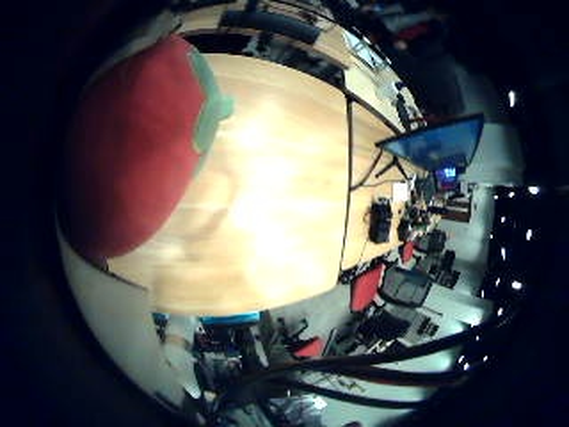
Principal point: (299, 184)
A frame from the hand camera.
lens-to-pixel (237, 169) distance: 28 cm
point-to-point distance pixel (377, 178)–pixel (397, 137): 29 cm
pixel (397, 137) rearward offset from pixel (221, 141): 7 cm
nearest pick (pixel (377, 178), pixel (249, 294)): Pixel (249, 294)
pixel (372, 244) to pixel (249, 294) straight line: 59 cm
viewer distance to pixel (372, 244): 59 cm
